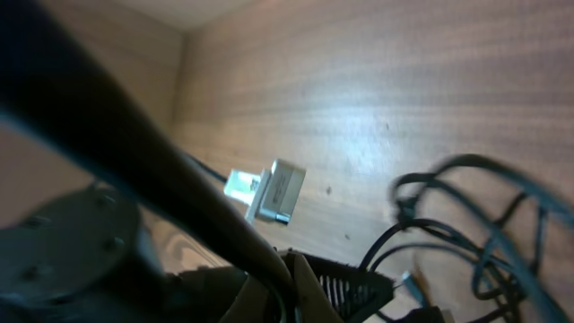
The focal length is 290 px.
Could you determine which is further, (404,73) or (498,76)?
(404,73)

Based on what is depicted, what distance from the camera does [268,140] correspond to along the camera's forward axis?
21.91 inches

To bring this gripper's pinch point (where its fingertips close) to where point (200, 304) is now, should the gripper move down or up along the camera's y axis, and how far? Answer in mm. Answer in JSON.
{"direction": "down", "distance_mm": 51}

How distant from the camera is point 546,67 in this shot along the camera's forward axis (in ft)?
0.904

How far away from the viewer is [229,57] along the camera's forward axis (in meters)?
0.691

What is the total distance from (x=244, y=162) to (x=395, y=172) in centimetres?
32.6

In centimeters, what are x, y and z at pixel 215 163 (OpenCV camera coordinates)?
(-16.1, 0.7, 68.5)

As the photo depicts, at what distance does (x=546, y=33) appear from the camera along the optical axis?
278 millimetres

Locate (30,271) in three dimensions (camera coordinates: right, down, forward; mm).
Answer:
(-100, 44, 114)

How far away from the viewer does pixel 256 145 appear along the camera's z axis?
0.582m

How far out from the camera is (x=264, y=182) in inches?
7.83

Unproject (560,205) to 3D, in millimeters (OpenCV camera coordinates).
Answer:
(248, 40, 259)

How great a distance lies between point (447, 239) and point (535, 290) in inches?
3.19

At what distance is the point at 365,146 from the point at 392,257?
0.490 feet

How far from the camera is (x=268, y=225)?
1.747 feet

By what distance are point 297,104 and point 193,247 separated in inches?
17.81

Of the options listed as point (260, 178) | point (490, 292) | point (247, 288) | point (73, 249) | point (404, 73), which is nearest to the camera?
point (247, 288)

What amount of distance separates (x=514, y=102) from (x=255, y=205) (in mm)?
283

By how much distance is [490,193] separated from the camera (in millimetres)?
297

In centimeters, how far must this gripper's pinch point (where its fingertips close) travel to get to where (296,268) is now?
1.7

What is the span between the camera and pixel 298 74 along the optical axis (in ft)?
1.700

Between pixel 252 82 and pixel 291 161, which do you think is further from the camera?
pixel 252 82

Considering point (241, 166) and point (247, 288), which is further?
point (241, 166)

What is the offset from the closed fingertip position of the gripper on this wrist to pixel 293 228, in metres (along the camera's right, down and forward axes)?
(0.016, 0.078, 0.392)

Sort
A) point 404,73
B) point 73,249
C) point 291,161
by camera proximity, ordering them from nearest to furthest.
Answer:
point 73,249
point 404,73
point 291,161

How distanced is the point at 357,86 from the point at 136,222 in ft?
1.204

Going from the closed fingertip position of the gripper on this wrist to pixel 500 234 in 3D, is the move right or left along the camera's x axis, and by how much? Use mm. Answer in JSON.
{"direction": "right", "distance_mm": 216}
